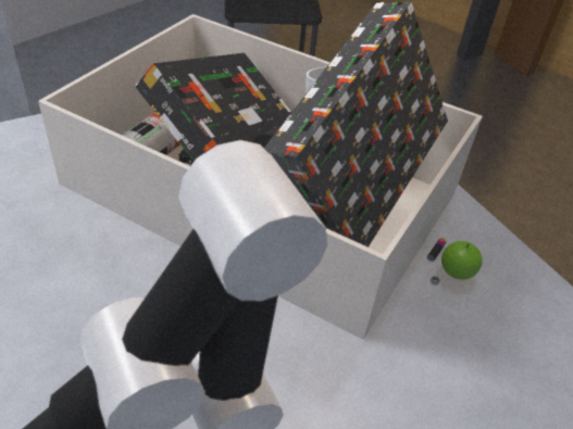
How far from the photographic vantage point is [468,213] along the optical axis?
3.554 feet

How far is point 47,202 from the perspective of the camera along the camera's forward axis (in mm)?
1021

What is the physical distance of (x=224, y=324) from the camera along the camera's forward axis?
1.476 feet

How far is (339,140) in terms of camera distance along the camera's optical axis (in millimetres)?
784

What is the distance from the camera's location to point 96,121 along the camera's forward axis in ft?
3.506

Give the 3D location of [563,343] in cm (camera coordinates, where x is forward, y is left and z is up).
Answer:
(88.2, -41.1, -19.2)

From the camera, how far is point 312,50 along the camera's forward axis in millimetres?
2807

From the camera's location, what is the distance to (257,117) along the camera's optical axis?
1.043 metres

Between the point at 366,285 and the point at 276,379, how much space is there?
0.581 feet

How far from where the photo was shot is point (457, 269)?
928 mm

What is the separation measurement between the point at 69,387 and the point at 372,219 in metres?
0.527

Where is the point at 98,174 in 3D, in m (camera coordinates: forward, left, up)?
(0.974, 0.307, 0.065)

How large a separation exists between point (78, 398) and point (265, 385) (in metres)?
0.168

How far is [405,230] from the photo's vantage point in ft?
2.581

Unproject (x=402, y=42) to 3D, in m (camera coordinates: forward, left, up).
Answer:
(0.848, -0.163, 0.241)
